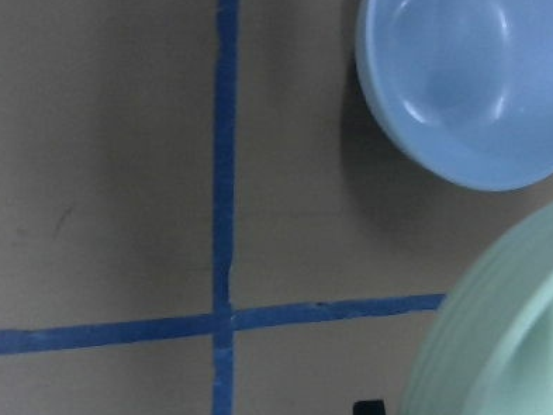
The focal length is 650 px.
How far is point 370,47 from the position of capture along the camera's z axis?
26.7cm

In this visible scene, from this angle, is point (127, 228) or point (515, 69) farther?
point (515, 69)

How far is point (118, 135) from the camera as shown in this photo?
29.9 centimetres

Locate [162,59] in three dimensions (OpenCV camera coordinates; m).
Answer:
(-0.051, -0.067, 0.301)

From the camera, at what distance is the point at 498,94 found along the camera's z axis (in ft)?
1.106

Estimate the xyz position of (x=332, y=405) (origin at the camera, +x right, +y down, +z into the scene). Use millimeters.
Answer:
(30, 104, 341)

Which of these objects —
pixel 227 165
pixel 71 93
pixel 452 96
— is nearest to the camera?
pixel 71 93

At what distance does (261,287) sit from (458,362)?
8.31 inches

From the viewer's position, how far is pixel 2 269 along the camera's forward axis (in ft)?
0.954

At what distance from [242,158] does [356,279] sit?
8.7 centimetres

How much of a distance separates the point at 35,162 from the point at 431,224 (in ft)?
0.643

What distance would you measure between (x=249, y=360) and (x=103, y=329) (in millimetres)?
71

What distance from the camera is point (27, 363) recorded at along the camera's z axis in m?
0.297

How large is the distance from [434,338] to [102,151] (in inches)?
8.02

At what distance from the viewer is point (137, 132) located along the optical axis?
0.988 feet

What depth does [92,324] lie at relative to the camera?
30.3cm

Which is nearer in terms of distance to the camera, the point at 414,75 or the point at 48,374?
the point at 48,374

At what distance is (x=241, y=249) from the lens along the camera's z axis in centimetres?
31.9

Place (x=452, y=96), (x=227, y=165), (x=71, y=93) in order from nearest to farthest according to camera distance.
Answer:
(x=71, y=93) → (x=227, y=165) → (x=452, y=96)

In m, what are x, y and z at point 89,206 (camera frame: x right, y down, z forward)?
(-0.082, -0.001, 0.298)

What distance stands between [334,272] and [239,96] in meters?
0.100

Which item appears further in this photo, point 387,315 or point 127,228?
point 387,315

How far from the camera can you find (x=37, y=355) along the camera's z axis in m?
0.298
